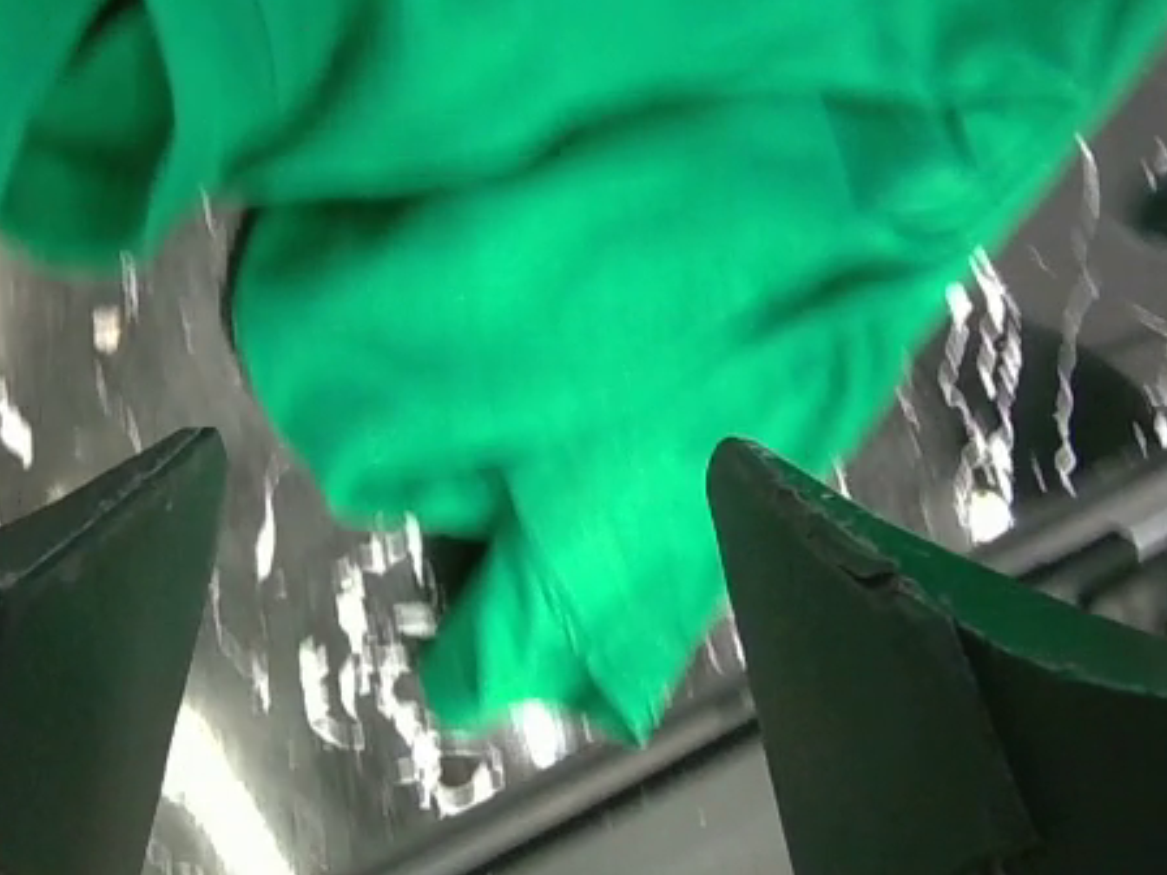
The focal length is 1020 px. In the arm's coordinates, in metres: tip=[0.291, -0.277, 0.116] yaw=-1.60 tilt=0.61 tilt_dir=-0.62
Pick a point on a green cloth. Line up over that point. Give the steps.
Green cloth: pixel (532, 147)
Going straight down, the gripper lands at: (335, 293)
Error right in the image ≈ 0.041 m
Error up in the image ≈ 0.031 m
Image right, in the arm's axes = (cos(yaw), sin(yaw)) = (cos(-1.60), sin(-1.60)) = (-0.029, -1.000)
Image up, in the arm's axes = (-sin(yaw), cos(yaw)) = (1.000, -0.029)
Move = error right * image right + error up * image up = 0.041 * (-0.029, -1.000) + 0.031 * (1.000, -0.029) = (0.030, -0.042) m
New position = tip + move = (0.291, -0.277) + (0.030, -0.042) = (0.321, -0.319) m
Distance to move = sqrt(0.030^2 + (-0.042)^2) = 0.052 m
Lined up to begin with (within 0.02 m)? 0.052 >= 0.02, so no
